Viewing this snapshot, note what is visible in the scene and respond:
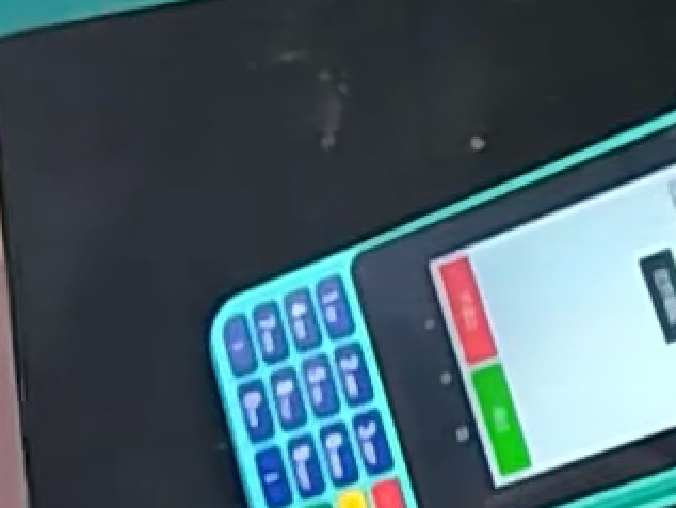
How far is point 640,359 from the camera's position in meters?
0.282

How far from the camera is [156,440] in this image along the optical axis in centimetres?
33.4

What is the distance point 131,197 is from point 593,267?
127 mm

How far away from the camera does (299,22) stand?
0.365 m

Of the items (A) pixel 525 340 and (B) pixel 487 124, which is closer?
(A) pixel 525 340

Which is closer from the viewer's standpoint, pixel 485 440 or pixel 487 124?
pixel 485 440

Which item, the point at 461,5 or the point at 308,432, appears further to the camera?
the point at 461,5

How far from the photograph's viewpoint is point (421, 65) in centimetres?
36.1

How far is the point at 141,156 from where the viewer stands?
1.175 feet

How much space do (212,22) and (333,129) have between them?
0.045 m

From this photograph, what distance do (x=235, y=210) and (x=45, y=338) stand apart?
5.7cm

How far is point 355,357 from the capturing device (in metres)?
0.306

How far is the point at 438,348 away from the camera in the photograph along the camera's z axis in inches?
11.90

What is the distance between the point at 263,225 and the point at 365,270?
4.5 centimetres

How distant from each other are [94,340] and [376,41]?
10.7 centimetres

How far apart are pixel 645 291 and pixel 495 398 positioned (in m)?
0.040

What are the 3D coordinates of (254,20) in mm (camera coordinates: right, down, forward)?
(-22, -62, 367)

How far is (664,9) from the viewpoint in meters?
0.356

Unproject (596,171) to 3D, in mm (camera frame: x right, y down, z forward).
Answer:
(56, -18, 295)

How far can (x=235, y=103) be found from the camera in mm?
360

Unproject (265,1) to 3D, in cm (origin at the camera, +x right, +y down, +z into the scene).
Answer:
(-1.9, -6.7, 36.8)
